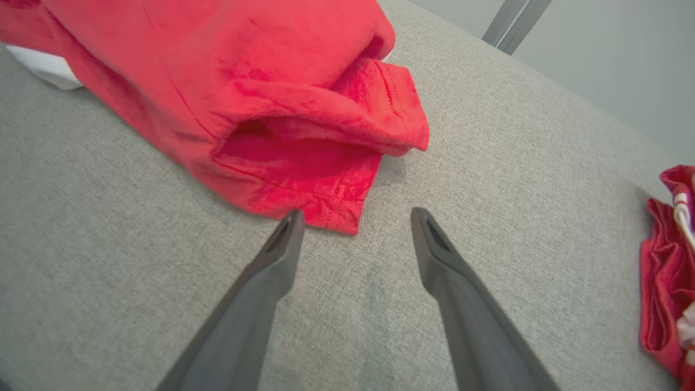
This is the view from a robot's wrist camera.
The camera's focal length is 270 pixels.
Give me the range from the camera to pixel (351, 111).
123 millimetres
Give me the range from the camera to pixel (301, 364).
127 millimetres
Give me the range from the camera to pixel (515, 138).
221 millimetres
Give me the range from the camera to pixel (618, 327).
160 millimetres
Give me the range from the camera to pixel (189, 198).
149 millimetres
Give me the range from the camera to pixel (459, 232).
168 millimetres
